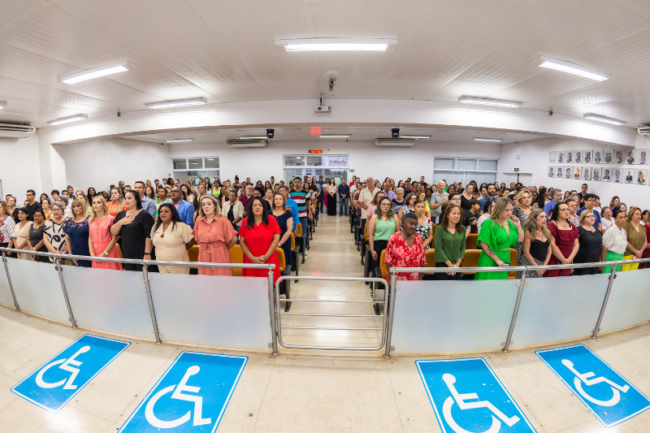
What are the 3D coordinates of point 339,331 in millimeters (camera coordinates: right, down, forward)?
(173, 1407, 3195)

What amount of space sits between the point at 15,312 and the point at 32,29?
3703mm

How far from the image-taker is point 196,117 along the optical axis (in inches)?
260

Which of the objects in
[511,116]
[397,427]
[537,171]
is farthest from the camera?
[537,171]

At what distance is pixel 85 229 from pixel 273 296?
9.76 feet

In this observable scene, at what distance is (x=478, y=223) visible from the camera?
4473 mm

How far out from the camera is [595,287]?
114 inches

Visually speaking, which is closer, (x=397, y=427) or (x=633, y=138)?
(x=397, y=427)

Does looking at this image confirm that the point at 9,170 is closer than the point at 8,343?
No

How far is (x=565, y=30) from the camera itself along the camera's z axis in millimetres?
2984

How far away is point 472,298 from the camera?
8.78 feet

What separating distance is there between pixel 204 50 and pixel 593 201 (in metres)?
6.83

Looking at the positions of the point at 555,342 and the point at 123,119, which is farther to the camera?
the point at 123,119

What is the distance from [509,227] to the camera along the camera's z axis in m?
3.33

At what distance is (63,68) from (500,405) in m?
7.04

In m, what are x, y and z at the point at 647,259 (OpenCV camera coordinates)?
(3.70, 0.49, 3.00)

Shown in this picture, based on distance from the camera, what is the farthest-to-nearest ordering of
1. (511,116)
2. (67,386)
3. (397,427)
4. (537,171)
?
(537,171)
(511,116)
(67,386)
(397,427)

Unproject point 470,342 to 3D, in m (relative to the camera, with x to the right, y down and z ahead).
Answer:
(1.57, 1.36, 2.82)

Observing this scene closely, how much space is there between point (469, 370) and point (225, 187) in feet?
22.3

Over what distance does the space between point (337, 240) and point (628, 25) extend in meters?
5.99

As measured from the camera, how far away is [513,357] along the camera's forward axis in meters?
2.82

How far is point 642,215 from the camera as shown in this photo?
4.32 meters

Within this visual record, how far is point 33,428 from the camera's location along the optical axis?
81.4 inches
